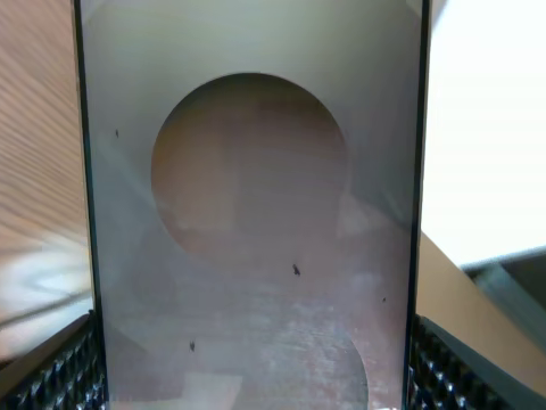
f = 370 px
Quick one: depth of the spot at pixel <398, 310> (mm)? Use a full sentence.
The camera sees the spot at pixel <398, 310> at a depth of 91 mm.
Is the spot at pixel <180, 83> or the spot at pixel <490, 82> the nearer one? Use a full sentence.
Of the spot at pixel <490, 82> and the spot at pixel <180, 83>, the one nearer the lens is the spot at pixel <180, 83>.
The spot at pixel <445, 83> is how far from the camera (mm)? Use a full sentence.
The distance from the camera to the spot at pixel <445, 83> is 590 mm.
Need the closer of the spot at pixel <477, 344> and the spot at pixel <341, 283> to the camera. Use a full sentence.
In the depth comparison of the spot at pixel <477, 344> and the spot at pixel <341, 283>, the closer one is the spot at pixel <341, 283>.
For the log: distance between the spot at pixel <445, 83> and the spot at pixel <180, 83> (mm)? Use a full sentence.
The spot at pixel <445, 83> and the spot at pixel <180, 83> are 609 mm apart.
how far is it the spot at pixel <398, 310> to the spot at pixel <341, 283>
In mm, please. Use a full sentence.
A string stretched from the spot at pixel <398, 310> to the spot at pixel <341, 283> would measure 16 mm.
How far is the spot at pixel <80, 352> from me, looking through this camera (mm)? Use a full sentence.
The z-distance from the camera to the spot at pixel <80, 352> is 84 mm.
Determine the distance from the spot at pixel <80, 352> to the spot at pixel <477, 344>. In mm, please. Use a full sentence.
The distance of the spot at pixel <80, 352> from the spot at pixel <477, 344> is about 1019 mm.
